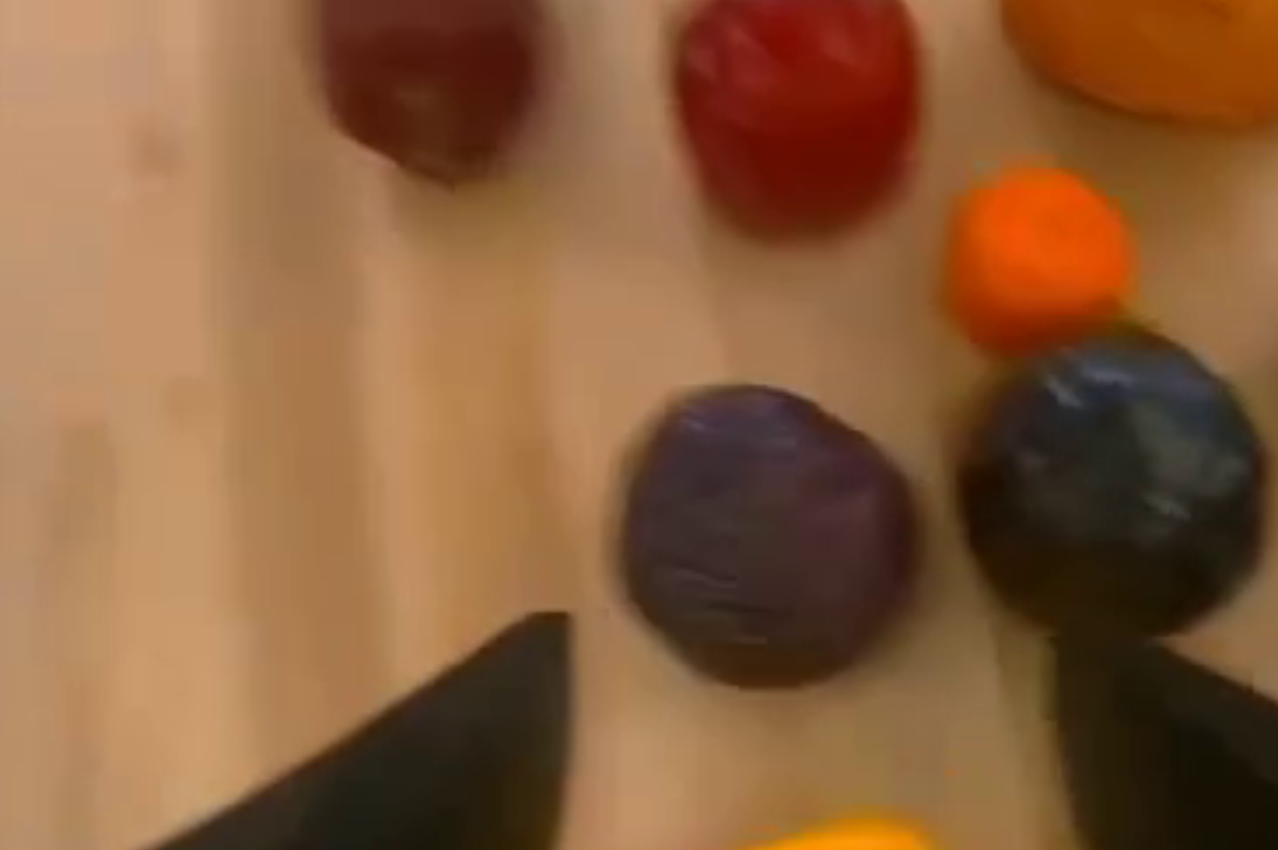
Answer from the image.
To fit around the dark purple fruit @ (x=772, y=540), the fingers should spread 6.0 centimetres.
Out of the small orange fruit @ (x=1038, y=250) and the dark purple fruit @ (x=772, y=540), the one further from the camera is the small orange fruit.
